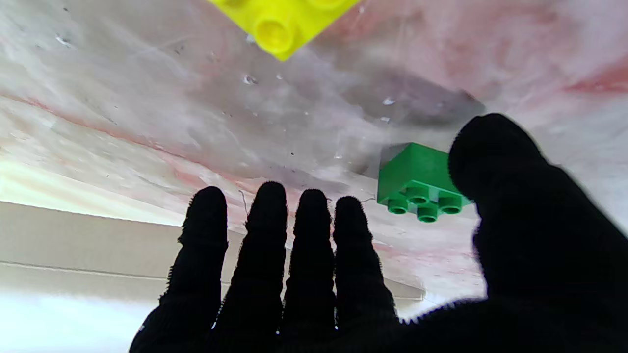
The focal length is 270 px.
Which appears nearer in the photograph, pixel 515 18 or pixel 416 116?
pixel 515 18

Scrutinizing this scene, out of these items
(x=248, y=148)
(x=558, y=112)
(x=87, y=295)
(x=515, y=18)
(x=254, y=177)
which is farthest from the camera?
(x=87, y=295)

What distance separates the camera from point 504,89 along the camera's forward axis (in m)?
0.088

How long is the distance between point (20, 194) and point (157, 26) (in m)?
0.333

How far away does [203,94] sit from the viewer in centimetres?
12.5

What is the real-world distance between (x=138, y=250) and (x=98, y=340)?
0.297ft

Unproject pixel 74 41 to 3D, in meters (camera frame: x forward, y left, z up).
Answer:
(0.114, 0.099, 0.058)

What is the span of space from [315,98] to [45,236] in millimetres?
334

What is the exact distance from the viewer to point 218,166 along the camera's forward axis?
19.1 centimetres

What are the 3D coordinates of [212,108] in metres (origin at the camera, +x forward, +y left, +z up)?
(0.132, 0.046, 0.033)

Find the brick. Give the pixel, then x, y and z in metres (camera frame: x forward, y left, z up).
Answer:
(417, 177), at (0.114, -0.047, -0.001)

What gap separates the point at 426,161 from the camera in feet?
0.386

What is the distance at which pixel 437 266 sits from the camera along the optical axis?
32.2 centimetres

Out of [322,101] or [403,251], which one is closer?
[322,101]

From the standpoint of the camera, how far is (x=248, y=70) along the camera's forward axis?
106mm

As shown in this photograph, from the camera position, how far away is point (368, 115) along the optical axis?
0.371 feet

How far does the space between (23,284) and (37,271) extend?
1.4cm

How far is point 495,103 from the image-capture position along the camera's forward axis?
0.308ft
